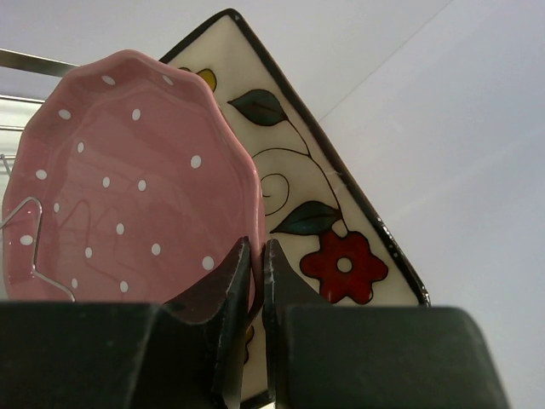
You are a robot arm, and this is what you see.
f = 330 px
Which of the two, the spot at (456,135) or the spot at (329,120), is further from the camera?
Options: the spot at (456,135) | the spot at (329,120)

the spot at (329,120)

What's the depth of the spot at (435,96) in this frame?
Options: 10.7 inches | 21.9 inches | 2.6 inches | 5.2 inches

21.9 inches

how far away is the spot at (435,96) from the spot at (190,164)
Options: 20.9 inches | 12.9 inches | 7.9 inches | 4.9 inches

20.9 inches

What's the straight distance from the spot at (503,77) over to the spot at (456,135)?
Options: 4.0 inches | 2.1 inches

4.0 inches

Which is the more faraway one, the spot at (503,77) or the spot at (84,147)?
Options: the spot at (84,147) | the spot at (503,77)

the spot at (503,77)

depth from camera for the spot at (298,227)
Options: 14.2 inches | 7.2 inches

7.2 inches

